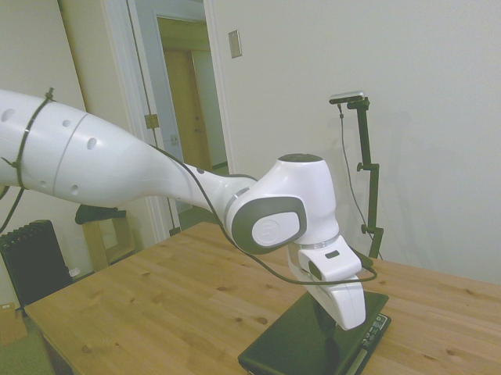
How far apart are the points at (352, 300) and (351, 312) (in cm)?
1.9
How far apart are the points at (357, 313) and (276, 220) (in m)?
0.18
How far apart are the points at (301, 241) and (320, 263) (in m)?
0.04
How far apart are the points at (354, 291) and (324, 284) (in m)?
0.04
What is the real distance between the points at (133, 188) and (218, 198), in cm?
16.7
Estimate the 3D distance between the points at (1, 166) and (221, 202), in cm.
28.6
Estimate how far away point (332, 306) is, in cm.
47.3
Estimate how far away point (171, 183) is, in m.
0.48
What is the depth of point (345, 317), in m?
0.44
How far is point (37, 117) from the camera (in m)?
0.33
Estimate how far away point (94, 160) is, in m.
0.34
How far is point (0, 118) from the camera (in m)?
0.32
